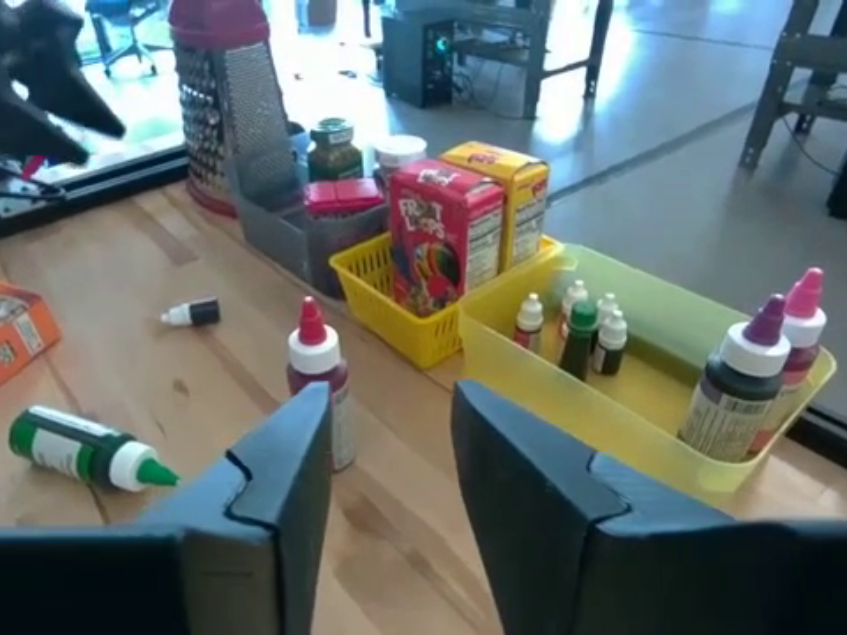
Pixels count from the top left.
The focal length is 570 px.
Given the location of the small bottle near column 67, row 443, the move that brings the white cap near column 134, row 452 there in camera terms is 4 cm to the left, 0 cm up and 0 cm forward.
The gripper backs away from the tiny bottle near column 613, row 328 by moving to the left.
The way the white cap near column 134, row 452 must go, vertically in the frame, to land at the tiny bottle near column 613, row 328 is up.
